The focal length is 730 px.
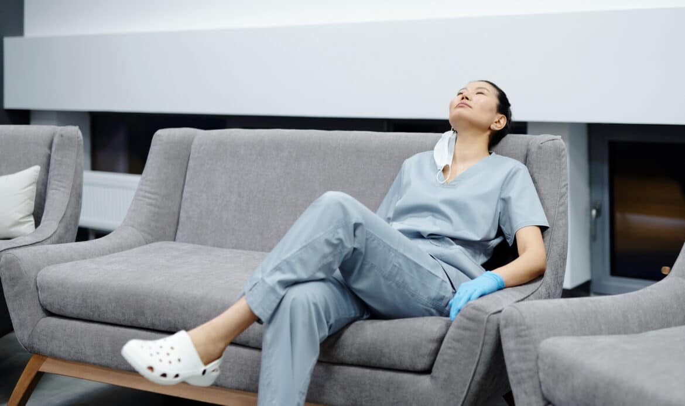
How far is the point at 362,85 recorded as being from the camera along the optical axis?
340 centimetres

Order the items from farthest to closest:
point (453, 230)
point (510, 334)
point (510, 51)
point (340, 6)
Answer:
point (340, 6) → point (510, 51) → point (453, 230) → point (510, 334)

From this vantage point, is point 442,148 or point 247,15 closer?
point 442,148

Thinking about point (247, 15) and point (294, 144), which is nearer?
point (294, 144)

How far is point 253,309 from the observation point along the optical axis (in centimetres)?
163

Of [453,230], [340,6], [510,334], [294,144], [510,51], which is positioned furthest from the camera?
[340,6]

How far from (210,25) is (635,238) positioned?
2.48 metres

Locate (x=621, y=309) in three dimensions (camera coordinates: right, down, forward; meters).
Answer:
(0.62, 0.24, 1.62)

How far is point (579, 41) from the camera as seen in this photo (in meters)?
2.82

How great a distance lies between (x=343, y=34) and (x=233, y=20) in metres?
0.85

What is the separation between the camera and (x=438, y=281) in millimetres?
1785

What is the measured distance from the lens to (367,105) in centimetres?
340

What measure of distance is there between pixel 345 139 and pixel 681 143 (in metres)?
1.47

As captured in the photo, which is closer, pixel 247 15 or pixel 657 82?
pixel 657 82

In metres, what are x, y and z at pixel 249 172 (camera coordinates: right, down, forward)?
(-0.32, -0.10, 2.54)

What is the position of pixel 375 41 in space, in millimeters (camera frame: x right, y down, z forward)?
(151, -739, 3330)

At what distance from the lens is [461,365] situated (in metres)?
1.64

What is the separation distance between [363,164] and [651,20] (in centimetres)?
123

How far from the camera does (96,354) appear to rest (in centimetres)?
206

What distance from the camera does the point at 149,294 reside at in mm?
1992

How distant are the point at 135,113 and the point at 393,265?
135 inches

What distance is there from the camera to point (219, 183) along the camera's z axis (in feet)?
8.45

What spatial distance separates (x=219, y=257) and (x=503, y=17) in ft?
5.03
